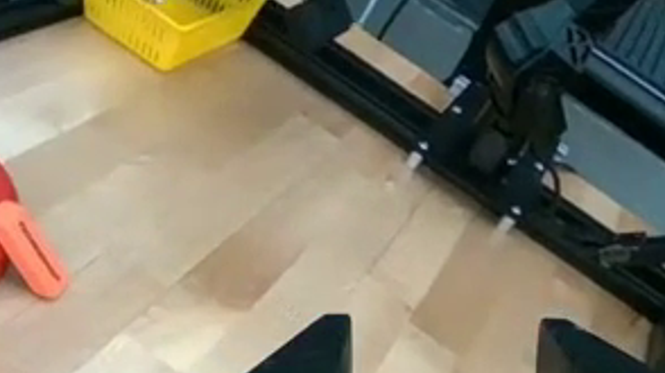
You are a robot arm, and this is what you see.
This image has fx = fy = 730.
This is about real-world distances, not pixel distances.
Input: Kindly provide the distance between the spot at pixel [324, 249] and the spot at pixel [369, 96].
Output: About 0.233 meters.
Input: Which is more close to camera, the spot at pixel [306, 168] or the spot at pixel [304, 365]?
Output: The spot at pixel [304, 365].
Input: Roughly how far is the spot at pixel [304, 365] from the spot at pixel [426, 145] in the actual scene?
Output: About 0.638 meters.
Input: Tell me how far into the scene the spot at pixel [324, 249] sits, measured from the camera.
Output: About 0.566 meters.
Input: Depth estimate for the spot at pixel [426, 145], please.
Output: About 0.713 meters.
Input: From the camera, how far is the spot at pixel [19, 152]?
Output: About 0.509 meters.
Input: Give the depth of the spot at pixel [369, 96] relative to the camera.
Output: About 0.746 meters.
